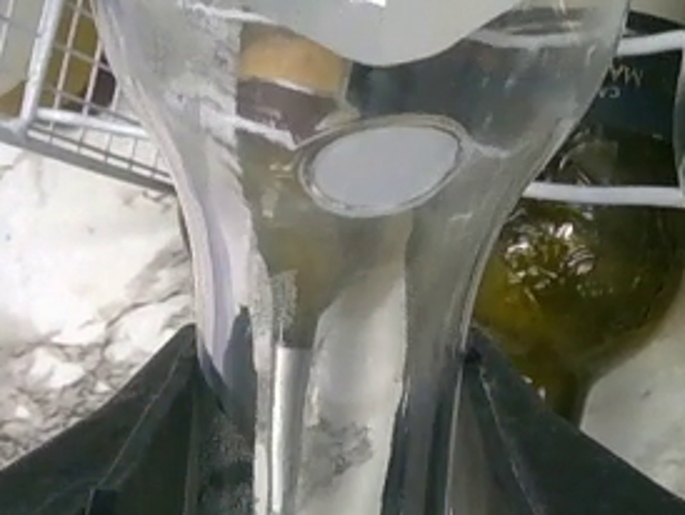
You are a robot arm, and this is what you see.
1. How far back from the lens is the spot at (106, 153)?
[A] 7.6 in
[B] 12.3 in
B
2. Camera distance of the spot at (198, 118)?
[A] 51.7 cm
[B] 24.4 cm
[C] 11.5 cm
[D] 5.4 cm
C
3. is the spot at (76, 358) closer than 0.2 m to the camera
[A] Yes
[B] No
B
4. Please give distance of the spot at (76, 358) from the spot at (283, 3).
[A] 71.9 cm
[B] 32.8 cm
B
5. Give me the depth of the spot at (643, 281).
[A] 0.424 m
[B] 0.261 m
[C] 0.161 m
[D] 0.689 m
B
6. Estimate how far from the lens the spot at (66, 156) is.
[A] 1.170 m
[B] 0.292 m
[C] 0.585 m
B
